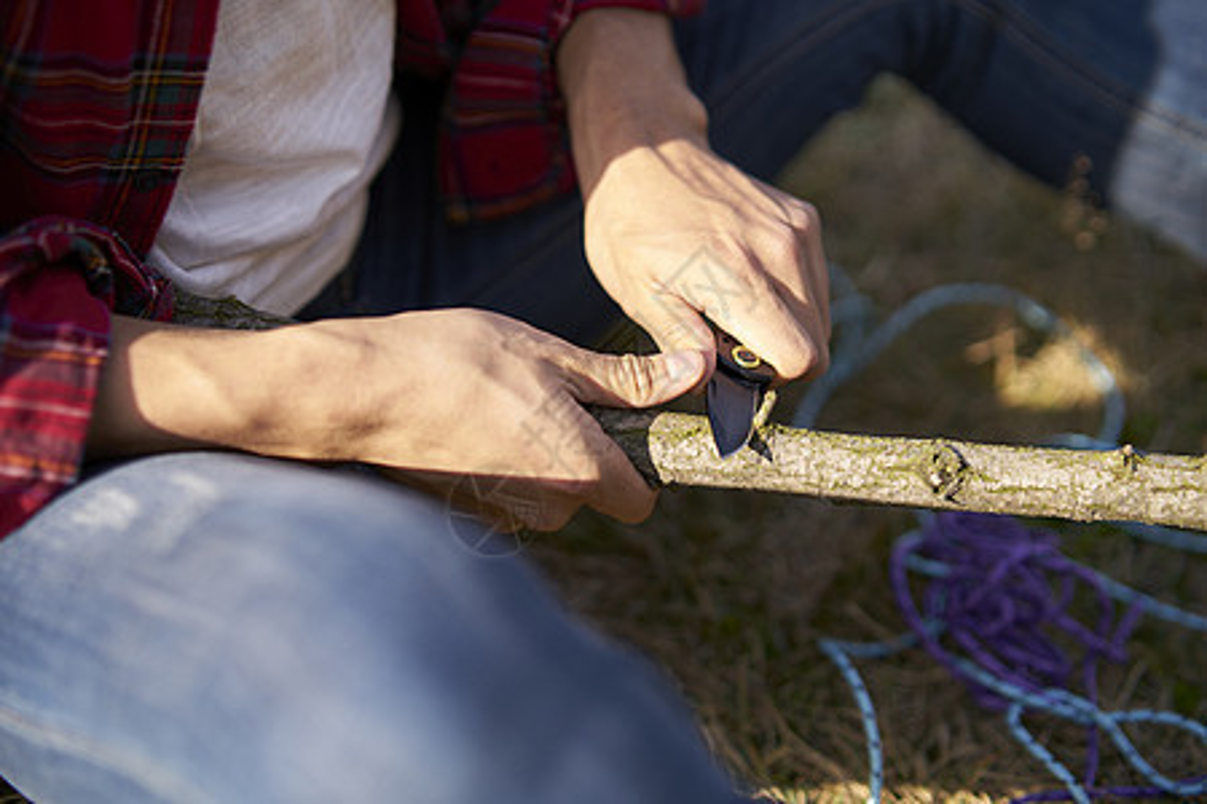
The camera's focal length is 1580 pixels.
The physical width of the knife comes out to 2.9cm.
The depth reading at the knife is 83.6cm.
